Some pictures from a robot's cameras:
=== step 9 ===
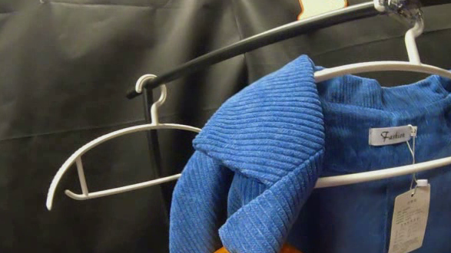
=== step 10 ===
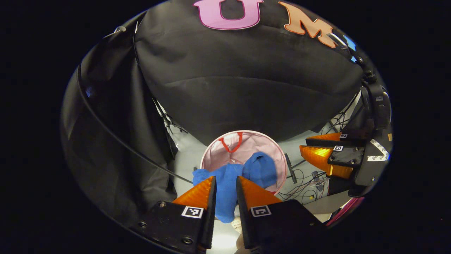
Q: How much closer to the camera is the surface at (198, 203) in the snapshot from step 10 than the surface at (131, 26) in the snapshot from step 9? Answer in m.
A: 0.534 meters
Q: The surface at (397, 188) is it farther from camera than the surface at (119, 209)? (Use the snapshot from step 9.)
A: No
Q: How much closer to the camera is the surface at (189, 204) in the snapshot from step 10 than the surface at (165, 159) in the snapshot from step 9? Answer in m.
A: 0.531 meters
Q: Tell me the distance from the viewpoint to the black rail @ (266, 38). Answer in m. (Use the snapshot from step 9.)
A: 0.246 meters
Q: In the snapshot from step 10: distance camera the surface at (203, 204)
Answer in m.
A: 0.074 meters
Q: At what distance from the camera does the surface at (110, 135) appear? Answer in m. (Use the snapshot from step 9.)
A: 0.311 meters
